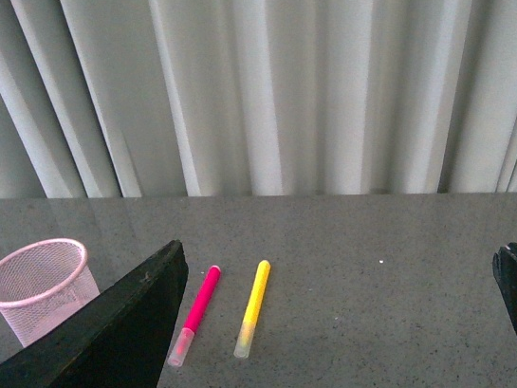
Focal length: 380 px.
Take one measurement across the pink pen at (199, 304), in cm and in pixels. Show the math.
Real size ~ 13.0 cm
Endpoints: (173, 365), (217, 266)
Size in the image = sqrt((217 - 173)**2 + (365 - 266)**2) = 108 px
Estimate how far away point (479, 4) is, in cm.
53.5
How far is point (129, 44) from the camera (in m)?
0.571
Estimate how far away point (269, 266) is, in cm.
49.5
